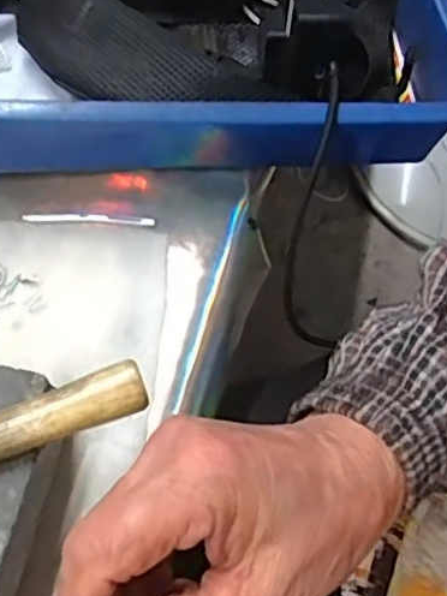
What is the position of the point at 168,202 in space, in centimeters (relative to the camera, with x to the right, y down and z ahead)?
(-3.7, -6.5, 47.9)

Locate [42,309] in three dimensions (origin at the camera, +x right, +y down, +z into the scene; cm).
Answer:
(-10.9, 0.6, 43.4)

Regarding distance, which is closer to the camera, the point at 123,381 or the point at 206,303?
the point at 123,381

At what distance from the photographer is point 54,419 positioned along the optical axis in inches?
13.37

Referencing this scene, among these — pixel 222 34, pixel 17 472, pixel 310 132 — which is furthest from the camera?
pixel 222 34

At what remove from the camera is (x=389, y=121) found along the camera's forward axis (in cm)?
42.6

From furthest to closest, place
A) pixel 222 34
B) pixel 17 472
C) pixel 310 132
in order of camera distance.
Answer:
pixel 222 34
pixel 310 132
pixel 17 472

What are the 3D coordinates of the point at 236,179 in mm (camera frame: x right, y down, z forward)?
(8, -82, 491)

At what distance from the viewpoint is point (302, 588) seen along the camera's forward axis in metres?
0.246

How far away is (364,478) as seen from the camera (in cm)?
25.9

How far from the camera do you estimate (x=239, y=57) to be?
0.528 meters

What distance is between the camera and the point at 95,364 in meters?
0.423

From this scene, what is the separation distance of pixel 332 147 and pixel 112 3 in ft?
0.618

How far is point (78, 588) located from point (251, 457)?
6.3 centimetres

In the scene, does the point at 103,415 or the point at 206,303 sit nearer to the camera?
the point at 103,415

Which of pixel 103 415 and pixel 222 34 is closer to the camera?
pixel 103 415

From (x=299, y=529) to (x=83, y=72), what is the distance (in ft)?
1.062

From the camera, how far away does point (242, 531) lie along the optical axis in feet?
0.776

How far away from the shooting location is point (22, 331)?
429 millimetres

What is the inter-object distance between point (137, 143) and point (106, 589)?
28.0 cm

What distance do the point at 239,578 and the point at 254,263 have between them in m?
0.266

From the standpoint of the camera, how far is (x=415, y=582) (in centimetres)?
36.9

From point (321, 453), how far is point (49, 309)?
22.6cm
